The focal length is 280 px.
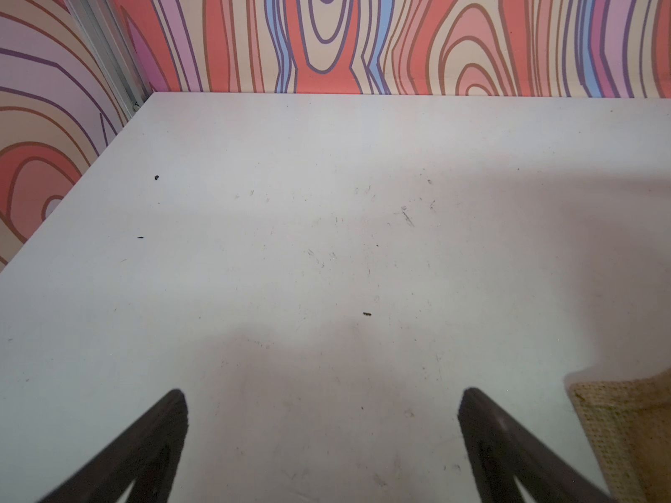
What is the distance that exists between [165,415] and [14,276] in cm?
22.2

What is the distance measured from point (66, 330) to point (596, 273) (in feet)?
1.20

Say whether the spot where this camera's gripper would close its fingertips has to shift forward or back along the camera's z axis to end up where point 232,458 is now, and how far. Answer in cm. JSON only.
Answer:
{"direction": "forward", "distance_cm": 4.6}

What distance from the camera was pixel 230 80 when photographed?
0.40 metres

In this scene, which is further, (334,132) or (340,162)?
(334,132)

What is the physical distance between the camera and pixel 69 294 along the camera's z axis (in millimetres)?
187

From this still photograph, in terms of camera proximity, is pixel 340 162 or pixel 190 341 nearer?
pixel 190 341

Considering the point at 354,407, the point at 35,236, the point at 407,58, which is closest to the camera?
the point at 354,407

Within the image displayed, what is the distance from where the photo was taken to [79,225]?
0.746ft

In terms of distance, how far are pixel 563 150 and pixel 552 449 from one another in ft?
0.96

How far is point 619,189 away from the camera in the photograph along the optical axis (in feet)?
0.91

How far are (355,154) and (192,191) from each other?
16.8cm

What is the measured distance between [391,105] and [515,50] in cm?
16.4

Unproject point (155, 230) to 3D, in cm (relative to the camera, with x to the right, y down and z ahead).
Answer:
(-15.0, -1.6, 22.6)

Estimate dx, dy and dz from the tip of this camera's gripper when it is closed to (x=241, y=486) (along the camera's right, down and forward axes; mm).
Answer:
(-41, 57, 40)

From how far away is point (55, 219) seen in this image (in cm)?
23.1

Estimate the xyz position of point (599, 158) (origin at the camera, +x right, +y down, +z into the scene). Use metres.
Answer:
(0.278, -0.092, 0.312)

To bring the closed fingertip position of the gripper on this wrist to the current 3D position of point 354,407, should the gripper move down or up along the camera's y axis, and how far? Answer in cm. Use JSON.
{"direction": "down", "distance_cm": 3.1}

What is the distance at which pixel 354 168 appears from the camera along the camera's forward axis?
11.26 inches

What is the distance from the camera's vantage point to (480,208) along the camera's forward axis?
255 mm

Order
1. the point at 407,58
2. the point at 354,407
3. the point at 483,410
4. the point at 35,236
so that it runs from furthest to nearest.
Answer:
1. the point at 407,58
2. the point at 35,236
3. the point at 354,407
4. the point at 483,410

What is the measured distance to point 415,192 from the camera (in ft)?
0.88

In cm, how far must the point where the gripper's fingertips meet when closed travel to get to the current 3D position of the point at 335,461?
6.9

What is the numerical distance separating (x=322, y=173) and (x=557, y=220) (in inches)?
8.19

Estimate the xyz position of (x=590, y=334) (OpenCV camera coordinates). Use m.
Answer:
(0.162, 0.049, 0.188)

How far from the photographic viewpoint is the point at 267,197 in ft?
0.84

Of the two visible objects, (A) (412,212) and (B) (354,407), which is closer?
(B) (354,407)
